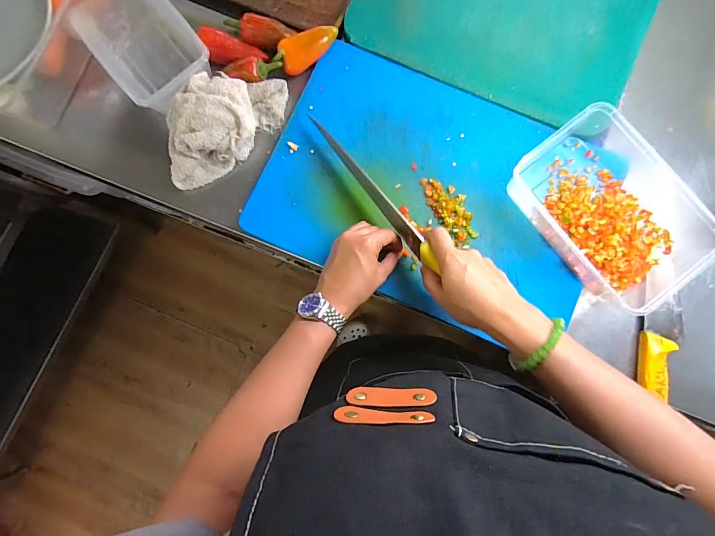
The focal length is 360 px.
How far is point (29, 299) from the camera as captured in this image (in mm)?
987

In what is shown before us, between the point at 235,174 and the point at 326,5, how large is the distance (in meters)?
0.282

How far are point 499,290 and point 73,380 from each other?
141.0cm

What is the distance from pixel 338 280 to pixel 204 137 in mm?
263

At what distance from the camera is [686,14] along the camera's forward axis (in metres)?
0.529

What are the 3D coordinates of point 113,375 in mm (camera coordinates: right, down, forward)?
(-852, 377, 1264)

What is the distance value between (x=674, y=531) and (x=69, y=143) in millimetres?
748

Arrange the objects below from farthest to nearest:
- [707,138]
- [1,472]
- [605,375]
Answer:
[1,472] → [707,138] → [605,375]

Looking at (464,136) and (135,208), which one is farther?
(135,208)

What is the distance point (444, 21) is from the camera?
509 mm

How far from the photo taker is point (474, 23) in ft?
1.670

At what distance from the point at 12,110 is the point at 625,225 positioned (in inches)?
32.33

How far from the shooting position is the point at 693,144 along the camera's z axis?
0.516 metres

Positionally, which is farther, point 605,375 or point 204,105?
point 204,105

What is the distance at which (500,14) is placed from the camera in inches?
20.05

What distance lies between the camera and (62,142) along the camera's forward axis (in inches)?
21.24

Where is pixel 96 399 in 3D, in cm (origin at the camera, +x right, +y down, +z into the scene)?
(-90.1, 45.6, 125.1)

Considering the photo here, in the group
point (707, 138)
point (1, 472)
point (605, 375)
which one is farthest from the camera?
point (1, 472)

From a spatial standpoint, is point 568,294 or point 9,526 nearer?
point 568,294

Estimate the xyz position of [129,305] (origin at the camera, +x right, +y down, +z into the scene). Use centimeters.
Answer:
(-78.7, 12.9, 125.0)

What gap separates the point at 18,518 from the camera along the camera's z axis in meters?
1.226

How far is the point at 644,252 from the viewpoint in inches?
18.28

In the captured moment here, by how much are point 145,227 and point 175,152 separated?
90.2cm
